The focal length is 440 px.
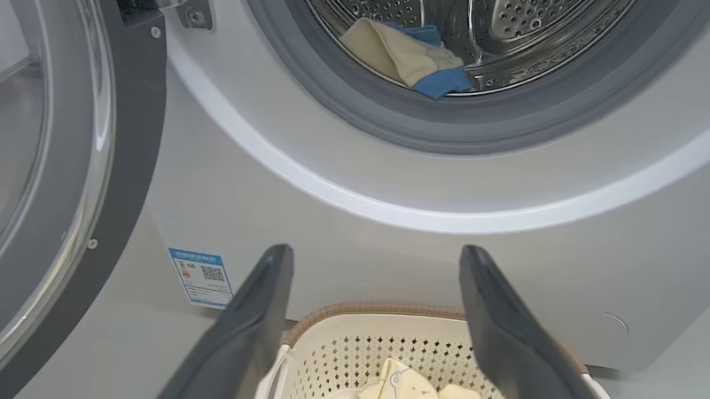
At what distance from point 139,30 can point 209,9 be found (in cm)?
5.5

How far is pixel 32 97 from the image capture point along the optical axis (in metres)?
0.244

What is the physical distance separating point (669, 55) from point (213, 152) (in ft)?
1.169

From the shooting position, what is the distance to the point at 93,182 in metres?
0.214

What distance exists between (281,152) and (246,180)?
0.041 m

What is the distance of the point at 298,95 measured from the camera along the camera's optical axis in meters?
0.353

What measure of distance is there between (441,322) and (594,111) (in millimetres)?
245

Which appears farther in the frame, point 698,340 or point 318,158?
point 698,340

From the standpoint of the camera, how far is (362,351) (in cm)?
47.3

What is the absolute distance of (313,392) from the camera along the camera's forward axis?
18.71 inches

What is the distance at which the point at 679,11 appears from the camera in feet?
0.874

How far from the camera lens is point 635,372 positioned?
53.0 cm

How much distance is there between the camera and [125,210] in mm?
314

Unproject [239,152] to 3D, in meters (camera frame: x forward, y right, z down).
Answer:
(0.376, -0.097, -0.041)

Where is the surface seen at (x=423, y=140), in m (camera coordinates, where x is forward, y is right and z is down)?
(0.365, 0.058, -0.050)

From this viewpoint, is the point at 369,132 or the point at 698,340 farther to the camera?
the point at 698,340

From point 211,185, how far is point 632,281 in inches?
16.40

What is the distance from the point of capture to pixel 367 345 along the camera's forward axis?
46.8 cm

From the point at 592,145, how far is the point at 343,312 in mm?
272

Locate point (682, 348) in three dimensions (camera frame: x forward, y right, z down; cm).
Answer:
(55.2, 43.2, 19.7)

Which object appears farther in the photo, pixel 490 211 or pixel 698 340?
pixel 698 340
